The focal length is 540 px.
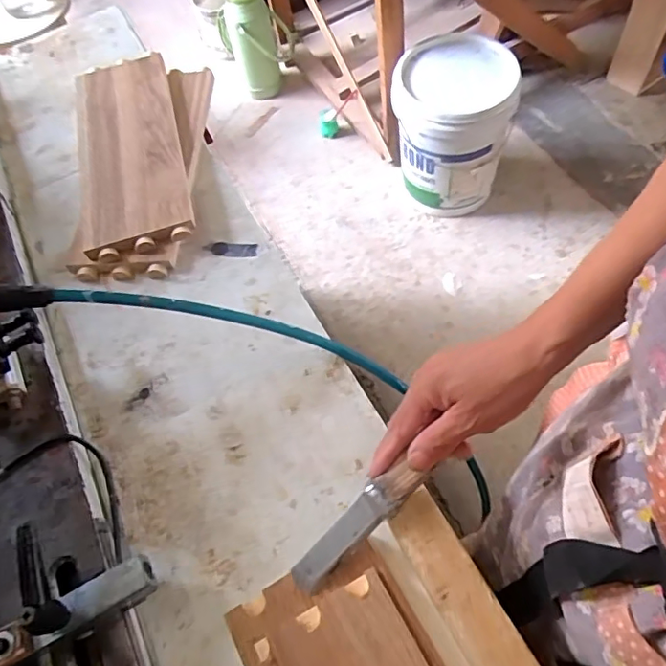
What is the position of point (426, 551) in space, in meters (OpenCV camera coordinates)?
(0.068, 0.159, 0.393)

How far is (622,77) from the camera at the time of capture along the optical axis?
171.1 centimetres

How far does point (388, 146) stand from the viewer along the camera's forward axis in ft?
5.39

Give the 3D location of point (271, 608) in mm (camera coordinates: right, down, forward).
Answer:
(-45, 202, 396)

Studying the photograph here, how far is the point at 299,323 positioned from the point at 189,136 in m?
0.29

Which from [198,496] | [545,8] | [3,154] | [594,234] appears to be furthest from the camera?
[545,8]

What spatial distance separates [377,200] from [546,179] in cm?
50.5

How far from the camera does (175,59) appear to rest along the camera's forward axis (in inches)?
82.39

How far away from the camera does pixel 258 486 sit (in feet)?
1.50

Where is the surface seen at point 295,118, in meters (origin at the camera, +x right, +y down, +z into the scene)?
(-0.130, -0.738, 1.855)

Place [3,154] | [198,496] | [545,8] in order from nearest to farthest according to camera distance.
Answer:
1. [198,496]
2. [3,154]
3. [545,8]

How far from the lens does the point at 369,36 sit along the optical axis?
6.678 ft

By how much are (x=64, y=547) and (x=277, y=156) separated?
5.101 ft

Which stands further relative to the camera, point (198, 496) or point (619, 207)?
point (619, 207)

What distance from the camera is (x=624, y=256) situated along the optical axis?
345mm

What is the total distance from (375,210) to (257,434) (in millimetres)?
1247

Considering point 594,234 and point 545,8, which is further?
point 545,8

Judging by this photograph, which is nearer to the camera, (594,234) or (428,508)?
(428,508)

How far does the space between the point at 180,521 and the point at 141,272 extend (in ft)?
0.88

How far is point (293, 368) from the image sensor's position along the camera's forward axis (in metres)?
0.51

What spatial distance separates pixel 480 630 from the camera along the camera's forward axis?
0.36 m

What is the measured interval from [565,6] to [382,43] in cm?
79.5

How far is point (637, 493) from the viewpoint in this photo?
12.10 inches
